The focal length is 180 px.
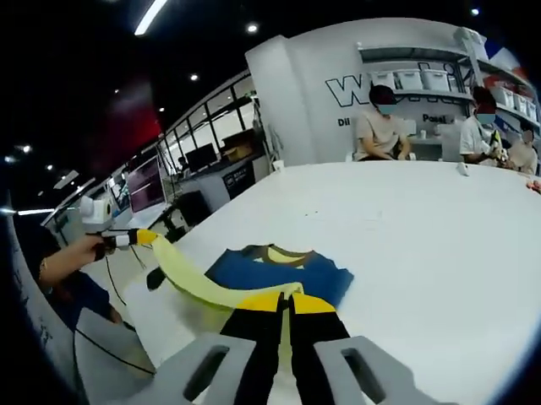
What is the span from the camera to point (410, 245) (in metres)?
0.322

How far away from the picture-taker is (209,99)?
358.1 cm

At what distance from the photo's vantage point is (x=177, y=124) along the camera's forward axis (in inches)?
176.70

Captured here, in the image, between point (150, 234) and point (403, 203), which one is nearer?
point (150, 234)

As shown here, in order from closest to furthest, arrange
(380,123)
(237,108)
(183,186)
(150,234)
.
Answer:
1. (150,234)
2. (380,123)
3. (183,186)
4. (237,108)

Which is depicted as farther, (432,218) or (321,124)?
(321,124)

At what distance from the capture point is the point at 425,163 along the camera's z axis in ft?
2.258

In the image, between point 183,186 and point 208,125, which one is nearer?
point 183,186

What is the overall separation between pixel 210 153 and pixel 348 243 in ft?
9.974

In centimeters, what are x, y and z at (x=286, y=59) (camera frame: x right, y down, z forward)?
(9.6, -220.9, 187.6)

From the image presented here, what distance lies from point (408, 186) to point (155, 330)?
2.976 feet

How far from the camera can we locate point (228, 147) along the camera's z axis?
3.611 m

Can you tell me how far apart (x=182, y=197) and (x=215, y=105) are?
2.594 m

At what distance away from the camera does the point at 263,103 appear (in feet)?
7.889

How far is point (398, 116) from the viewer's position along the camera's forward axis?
5.914 ft

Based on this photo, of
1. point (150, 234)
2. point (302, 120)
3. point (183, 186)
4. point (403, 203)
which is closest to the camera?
point (150, 234)

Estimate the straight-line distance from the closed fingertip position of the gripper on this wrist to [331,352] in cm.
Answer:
8.0

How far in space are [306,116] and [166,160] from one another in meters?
5.419

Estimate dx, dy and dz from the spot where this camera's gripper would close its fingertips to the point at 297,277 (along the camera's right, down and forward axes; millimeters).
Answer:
(23, 76, 217)

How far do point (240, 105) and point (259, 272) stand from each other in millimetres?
3975

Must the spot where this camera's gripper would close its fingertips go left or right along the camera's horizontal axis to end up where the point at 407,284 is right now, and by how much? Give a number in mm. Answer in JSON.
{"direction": "right", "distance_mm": 222}

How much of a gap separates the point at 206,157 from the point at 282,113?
4.874 ft

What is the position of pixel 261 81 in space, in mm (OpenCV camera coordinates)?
(-290, -2035, 2221)

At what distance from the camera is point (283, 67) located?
196.7 cm

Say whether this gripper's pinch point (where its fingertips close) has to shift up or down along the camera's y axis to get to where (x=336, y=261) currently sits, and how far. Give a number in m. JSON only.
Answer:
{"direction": "down", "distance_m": 0.051}

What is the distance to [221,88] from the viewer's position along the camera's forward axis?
3.258 metres

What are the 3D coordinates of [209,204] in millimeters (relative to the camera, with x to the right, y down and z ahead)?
(-1105, -119, 2628)
